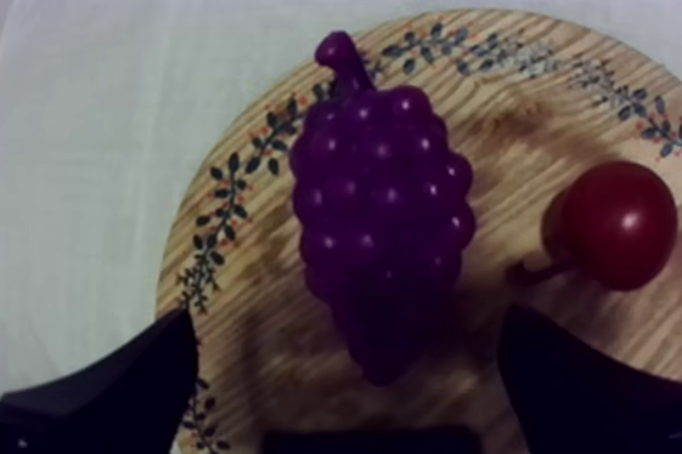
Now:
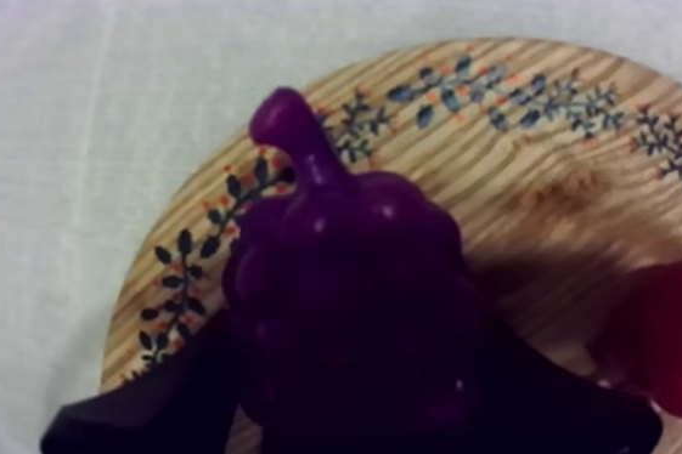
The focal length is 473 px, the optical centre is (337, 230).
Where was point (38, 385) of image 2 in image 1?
[100, 296]
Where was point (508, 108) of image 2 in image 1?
[470, 59]
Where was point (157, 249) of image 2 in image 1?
[212, 169]
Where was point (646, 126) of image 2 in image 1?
[580, 69]
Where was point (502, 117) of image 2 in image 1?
[465, 65]
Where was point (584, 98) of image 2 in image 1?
[528, 50]
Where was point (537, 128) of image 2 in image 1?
[492, 72]
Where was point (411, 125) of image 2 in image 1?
[399, 73]
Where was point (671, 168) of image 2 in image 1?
[603, 99]
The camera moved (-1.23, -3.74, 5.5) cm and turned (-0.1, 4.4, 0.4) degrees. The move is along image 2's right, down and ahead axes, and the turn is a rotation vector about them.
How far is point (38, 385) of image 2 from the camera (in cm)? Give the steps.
Same point in image 1: (100, 296)
Lens distortion: too large to triangulate
Depth ~ 19.4 cm
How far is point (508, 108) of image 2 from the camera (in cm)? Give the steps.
Same point in image 1: (470, 59)
Lens distortion: too large to triangulate
Depth ~ 14.4 cm
